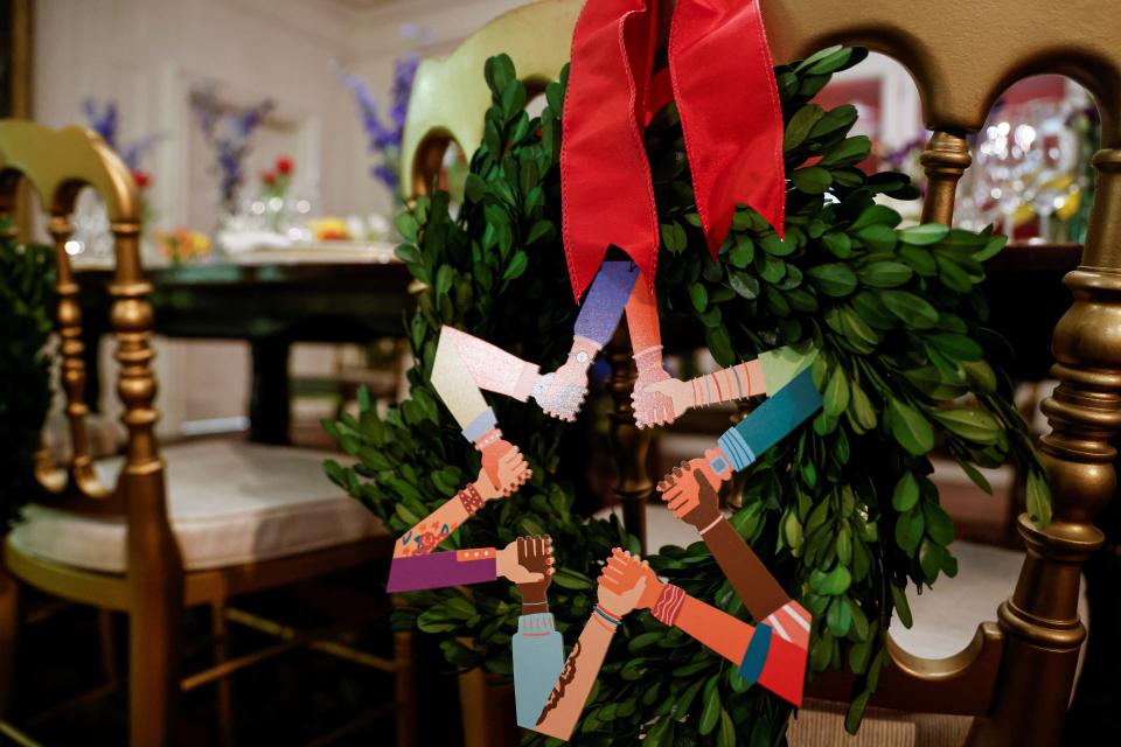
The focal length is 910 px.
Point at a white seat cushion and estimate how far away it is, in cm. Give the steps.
Location: (215, 511)
Opposite edges: (8, 539), (355, 501)
Span in the image = sqrt((355 - 8)^2 + (539 - 501)^2) = 349 px
Physical span ≈ 38.0 cm
Distance from the camera = focal length * physical span / span in the image = 910 * 38.0 / 349 = 99.1 cm
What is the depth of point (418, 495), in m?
0.577
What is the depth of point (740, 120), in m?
0.474
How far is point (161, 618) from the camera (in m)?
0.892
